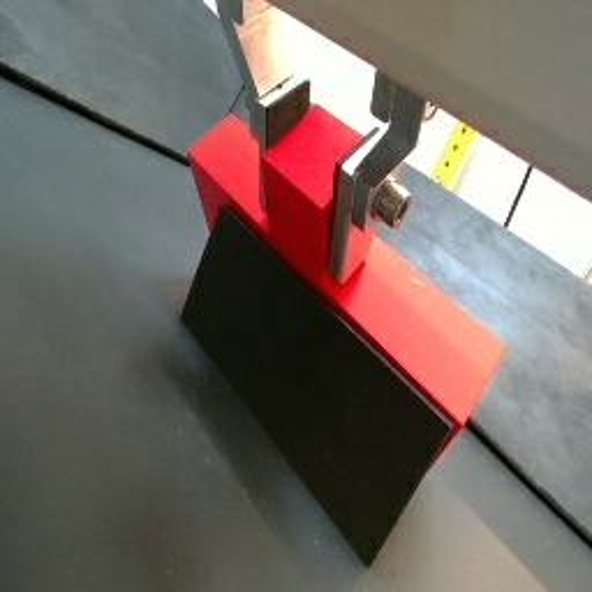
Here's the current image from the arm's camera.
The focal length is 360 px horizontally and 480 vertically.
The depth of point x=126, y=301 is 165 millimeters.
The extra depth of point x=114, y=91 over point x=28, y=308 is 266 millimeters.
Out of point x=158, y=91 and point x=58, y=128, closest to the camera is point x=58, y=128.
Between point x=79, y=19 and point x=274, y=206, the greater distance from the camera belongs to point x=79, y=19.
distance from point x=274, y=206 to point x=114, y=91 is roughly 343 millimeters
